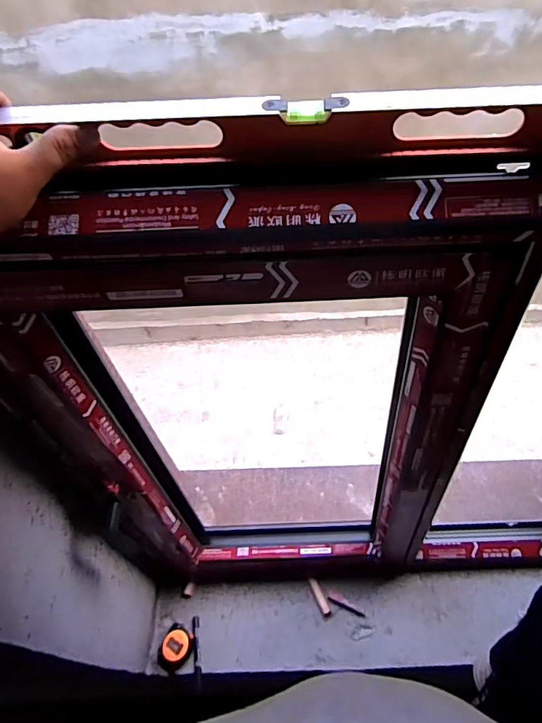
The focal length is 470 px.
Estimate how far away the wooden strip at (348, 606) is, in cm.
109.3
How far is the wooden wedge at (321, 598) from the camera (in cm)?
109.9
